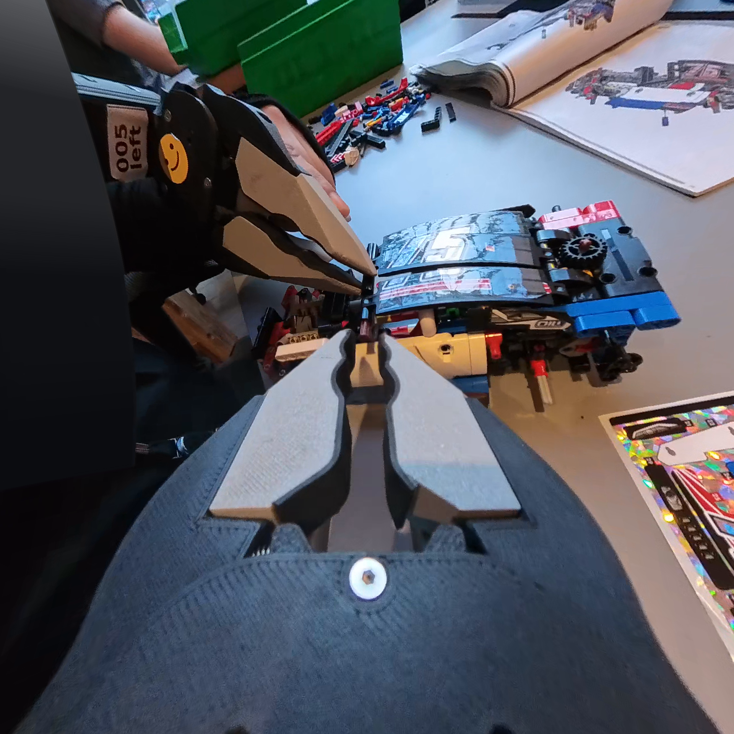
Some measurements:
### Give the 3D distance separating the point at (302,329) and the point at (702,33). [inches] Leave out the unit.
19.5

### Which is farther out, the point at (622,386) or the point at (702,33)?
point at (702,33)

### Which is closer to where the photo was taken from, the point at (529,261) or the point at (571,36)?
point at (529,261)

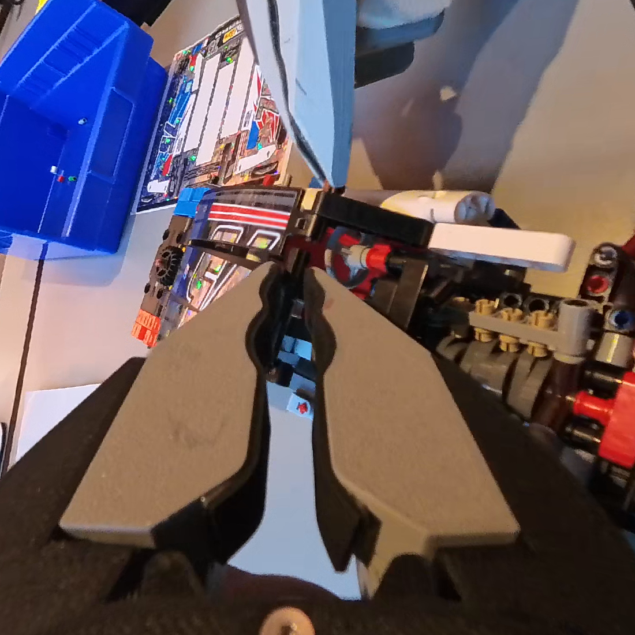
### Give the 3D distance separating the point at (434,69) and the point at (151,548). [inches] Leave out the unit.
9.2

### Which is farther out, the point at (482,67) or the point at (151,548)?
point at (482,67)

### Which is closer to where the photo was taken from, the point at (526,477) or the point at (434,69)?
point at (526,477)

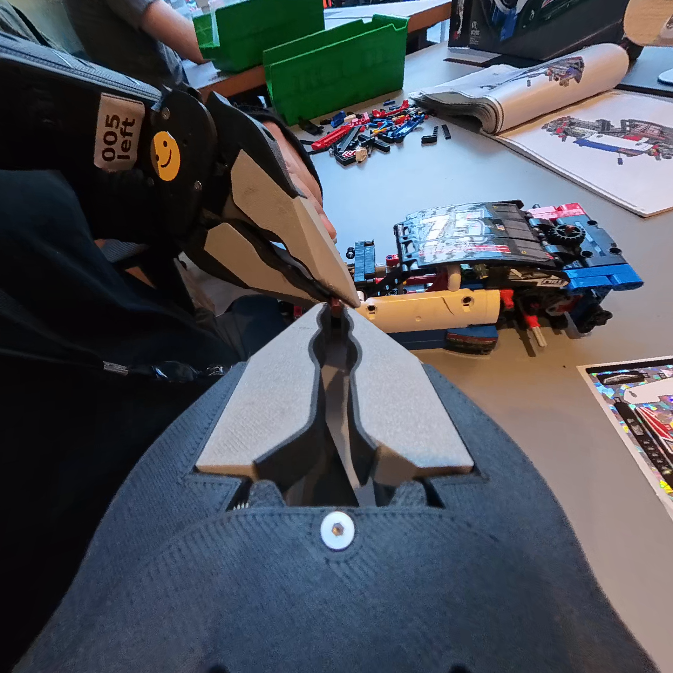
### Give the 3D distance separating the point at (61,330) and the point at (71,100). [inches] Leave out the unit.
5.3

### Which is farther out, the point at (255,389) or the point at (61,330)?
point at (61,330)

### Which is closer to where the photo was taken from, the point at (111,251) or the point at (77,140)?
point at (77,140)

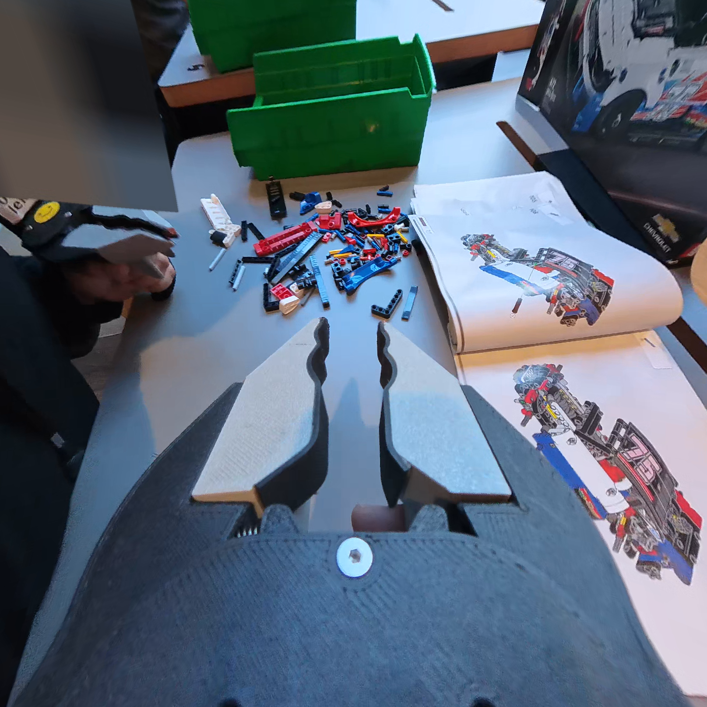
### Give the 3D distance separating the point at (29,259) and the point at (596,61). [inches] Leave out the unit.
28.6

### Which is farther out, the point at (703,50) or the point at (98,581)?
point at (703,50)

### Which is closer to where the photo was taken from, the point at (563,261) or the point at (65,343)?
point at (563,261)

